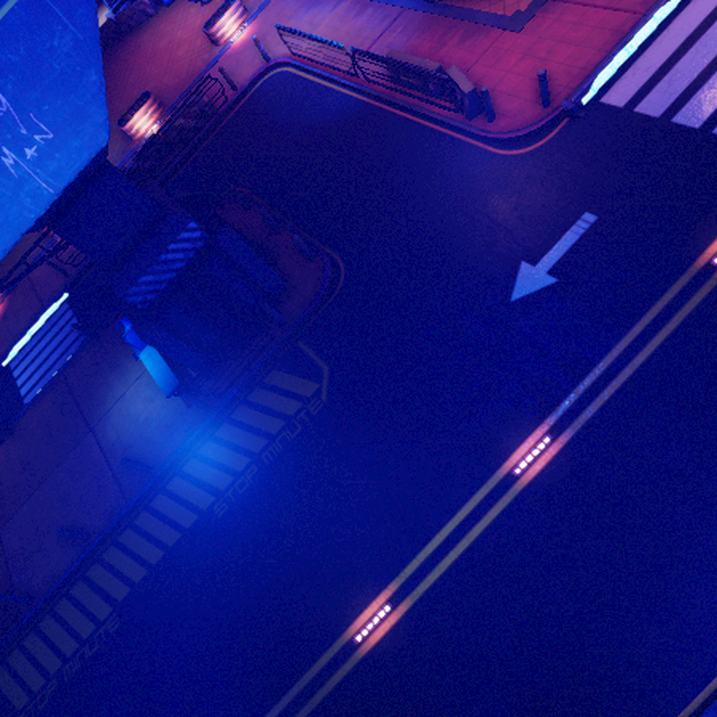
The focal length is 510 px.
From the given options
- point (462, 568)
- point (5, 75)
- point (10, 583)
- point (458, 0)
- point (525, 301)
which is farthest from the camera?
point (458, 0)

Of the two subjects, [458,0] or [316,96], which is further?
[316,96]

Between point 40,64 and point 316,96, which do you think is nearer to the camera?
point 40,64

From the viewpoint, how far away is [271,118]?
2161cm

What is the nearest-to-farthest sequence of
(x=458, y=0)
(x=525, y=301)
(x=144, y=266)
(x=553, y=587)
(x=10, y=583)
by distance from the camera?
(x=553, y=587), (x=525, y=301), (x=144, y=266), (x=10, y=583), (x=458, y=0)

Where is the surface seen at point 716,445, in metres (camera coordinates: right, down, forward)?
(6.85, 1.69, 9.68)

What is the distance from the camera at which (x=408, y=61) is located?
17370 mm

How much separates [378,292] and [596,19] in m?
10.1

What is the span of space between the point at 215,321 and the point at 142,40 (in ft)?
79.7

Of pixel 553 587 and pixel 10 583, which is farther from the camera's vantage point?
pixel 10 583

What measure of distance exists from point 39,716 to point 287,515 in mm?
9451

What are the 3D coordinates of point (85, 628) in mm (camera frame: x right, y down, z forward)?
(-8031, 7958, 14339)

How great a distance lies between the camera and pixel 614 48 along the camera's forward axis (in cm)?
1495

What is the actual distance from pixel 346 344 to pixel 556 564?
7878 millimetres

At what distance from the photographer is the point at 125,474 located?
16.1m

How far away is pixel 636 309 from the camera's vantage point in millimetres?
11540

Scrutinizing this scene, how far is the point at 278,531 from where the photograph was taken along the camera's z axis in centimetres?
1299

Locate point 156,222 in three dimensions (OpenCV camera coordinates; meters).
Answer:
(-5.34, -3.55, 13.83)

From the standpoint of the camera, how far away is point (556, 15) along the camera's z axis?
1656 cm

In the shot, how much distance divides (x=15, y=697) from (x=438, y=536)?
13.9m

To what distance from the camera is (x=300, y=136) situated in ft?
66.2

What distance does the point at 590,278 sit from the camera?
12376mm

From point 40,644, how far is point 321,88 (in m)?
21.8
